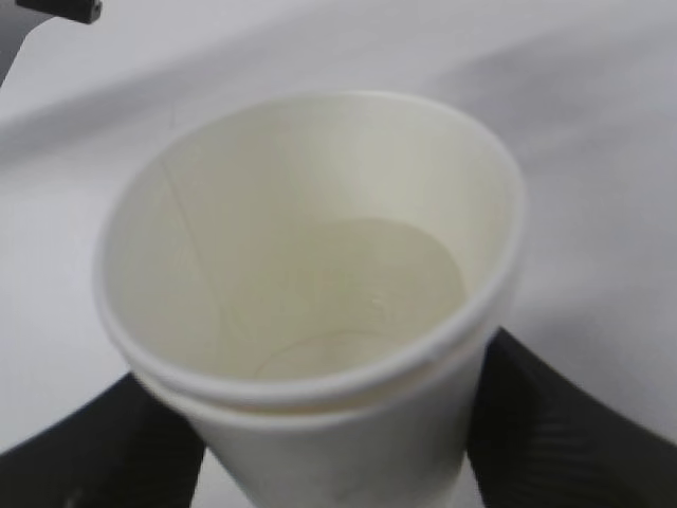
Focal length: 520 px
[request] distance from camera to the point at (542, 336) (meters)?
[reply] Looks like 0.194 meters.
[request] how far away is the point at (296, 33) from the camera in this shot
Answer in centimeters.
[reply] Roughly 42.3 centimeters.
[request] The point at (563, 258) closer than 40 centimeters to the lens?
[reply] Yes
